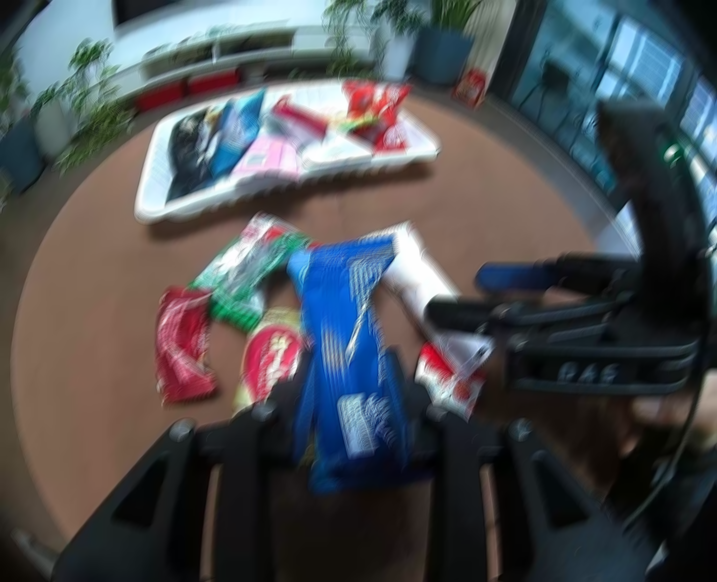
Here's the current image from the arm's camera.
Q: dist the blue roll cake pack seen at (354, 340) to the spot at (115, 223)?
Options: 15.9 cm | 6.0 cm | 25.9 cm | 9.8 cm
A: 25.9 cm
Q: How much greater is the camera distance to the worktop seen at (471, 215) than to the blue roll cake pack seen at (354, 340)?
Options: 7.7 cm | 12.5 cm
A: 12.5 cm
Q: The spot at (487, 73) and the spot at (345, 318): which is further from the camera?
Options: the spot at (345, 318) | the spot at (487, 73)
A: the spot at (487, 73)
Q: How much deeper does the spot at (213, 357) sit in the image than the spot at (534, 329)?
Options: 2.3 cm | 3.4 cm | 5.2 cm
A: 5.2 cm
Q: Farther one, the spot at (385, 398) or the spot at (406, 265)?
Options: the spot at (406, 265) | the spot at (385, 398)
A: the spot at (406, 265)
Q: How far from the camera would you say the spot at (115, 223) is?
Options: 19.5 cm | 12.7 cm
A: 19.5 cm
